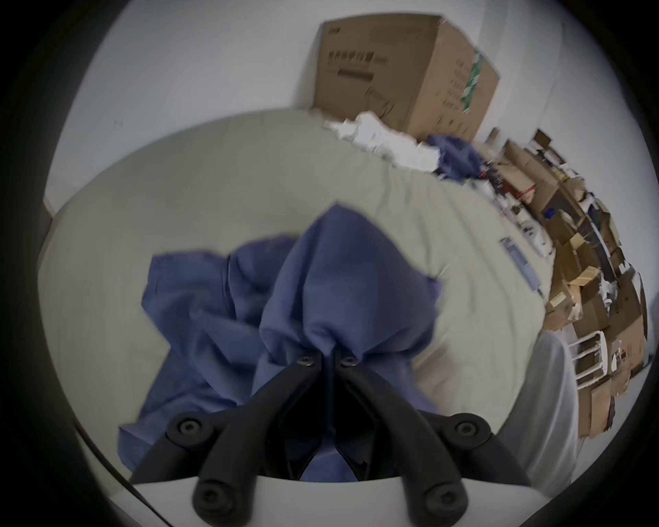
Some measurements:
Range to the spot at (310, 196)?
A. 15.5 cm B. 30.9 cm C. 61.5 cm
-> B
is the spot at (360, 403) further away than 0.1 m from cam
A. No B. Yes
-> A
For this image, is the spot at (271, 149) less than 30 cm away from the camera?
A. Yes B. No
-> B
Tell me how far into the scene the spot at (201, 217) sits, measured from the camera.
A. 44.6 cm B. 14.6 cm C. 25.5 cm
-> C
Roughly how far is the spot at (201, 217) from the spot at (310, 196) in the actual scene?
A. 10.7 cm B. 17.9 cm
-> B
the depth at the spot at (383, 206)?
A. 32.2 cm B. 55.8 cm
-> A
